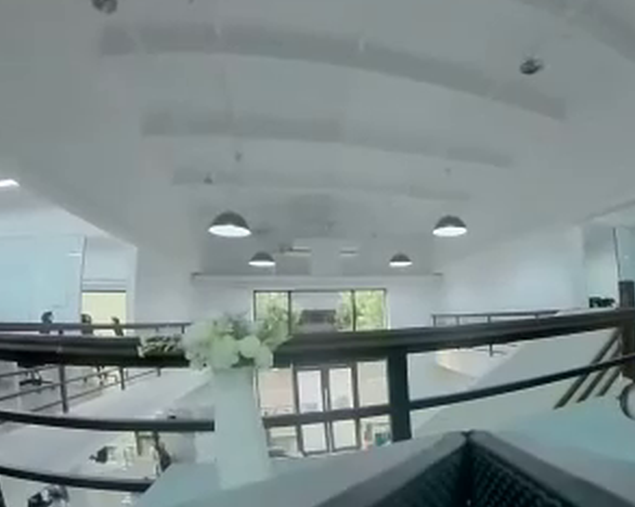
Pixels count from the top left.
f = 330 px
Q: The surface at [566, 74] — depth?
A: Around 267 cm.
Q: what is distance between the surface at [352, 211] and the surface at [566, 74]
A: Around 417 cm.
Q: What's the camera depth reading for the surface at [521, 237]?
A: Around 439 cm.
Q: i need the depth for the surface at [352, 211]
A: Around 611 cm.
